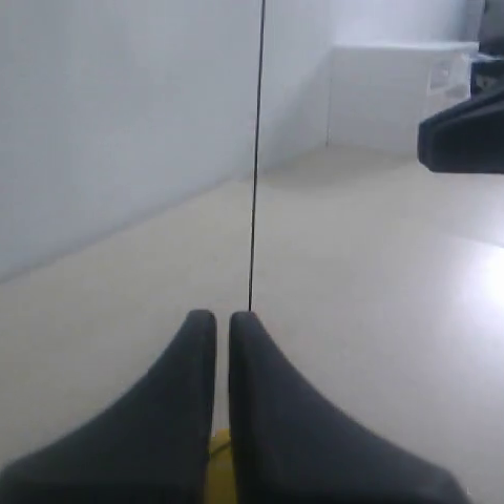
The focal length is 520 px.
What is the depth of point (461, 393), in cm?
47.1
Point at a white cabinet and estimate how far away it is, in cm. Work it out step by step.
Position in the image: (390, 95)
Edge pixels: (398, 152), (404, 43)
Size in the image = √((404 − 398)² + (152 − 43)²) = 109 px
True size ≈ 22.8 cm
Depth = focal length × true size / size in the image = 520 × 22.8 / 109 = 108.8 cm
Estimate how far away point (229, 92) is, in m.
0.910
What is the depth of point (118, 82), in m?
0.706
